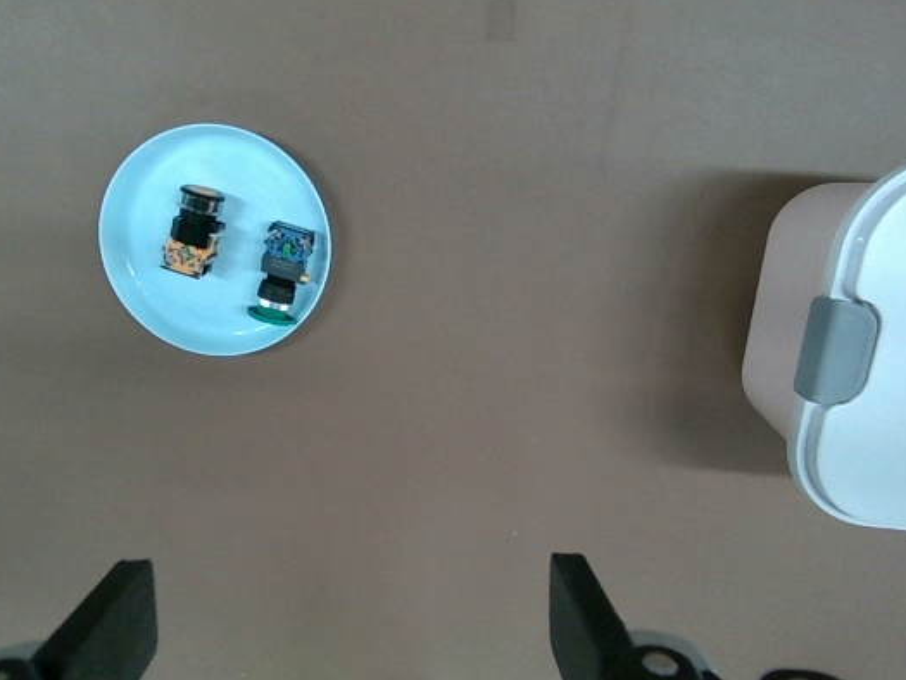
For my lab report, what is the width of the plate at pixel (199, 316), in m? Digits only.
0.18
